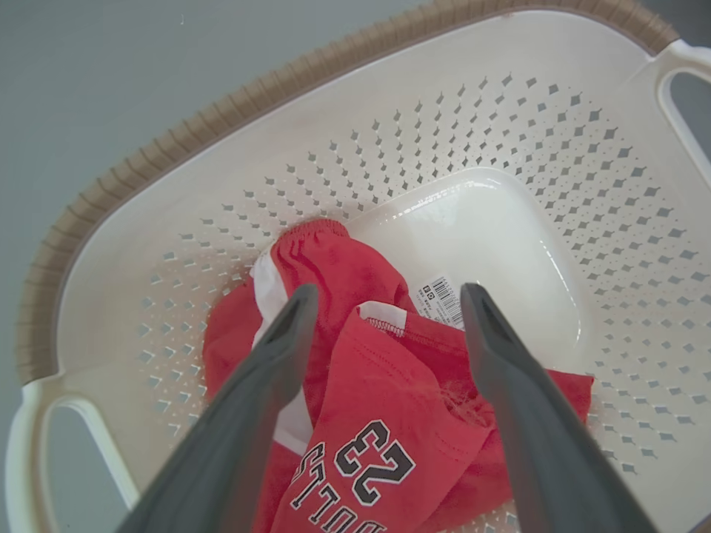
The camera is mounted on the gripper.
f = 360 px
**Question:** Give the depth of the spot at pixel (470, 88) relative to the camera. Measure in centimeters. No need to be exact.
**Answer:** I'd say 20 cm.

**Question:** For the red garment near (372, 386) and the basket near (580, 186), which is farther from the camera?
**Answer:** My answer is the basket.

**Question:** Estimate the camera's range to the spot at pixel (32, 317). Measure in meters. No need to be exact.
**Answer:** It's 0.14 m away.

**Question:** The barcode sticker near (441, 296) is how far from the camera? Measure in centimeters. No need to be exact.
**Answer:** I'd say 26 cm.

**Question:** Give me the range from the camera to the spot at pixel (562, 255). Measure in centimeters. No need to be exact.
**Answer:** 25 cm, roughly.

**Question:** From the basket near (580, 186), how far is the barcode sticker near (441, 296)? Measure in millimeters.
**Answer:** It comes to 117 mm.

